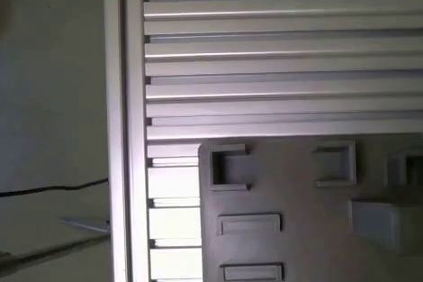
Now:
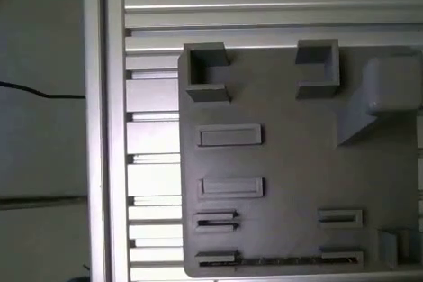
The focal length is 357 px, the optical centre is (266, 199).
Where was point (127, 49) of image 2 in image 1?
[148, 137]
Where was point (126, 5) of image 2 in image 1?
[147, 95]
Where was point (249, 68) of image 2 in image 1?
[267, 157]
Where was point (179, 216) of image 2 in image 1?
out of view
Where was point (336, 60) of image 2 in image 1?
[352, 160]
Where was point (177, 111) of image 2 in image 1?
[198, 198]
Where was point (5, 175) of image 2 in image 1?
[13, 200]
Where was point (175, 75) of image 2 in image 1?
[194, 163]
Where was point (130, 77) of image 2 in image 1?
[152, 165]
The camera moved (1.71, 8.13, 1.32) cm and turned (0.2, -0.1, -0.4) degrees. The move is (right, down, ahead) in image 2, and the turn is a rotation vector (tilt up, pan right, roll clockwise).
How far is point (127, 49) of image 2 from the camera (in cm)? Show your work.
In image 1: (148, 137)
Lens distortion: small
With the camera's turn undone = (148, 137) rotated by (-0.2, 0.1, 0.4) degrees = (149, 137)
Disparity in y = 137 - 49 = 88 px
Pixels from centre = 137 - 199 = -62 px
Depth = (focal length × move down - pixels from centre × move ahead) / disparity = (357 × 8.13 - (-62) × 1.32) / 88 = (2902.41 - (-81.84)) / 88 = 2984.25 / 88 = 33.9 cm
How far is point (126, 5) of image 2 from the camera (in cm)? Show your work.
In image 1: (147, 95)
Lens distortion: small
With the camera's turn undone = (147, 95) rotated by (-0.2, 0.1, 0.4) degrees = (149, 96)
Disparity in y = 96 - 5 = 91 px
Pixels from centre = 96 - 199 = -103 px
Depth = (focal length × move down - pixels from centre × move ahead) / disparity = (357 × 8.13 - (-103) × 1.32) / 91 = (2902.41 - (-135.96)) / 91 = 3038.37 / 91 = 33.4 cm
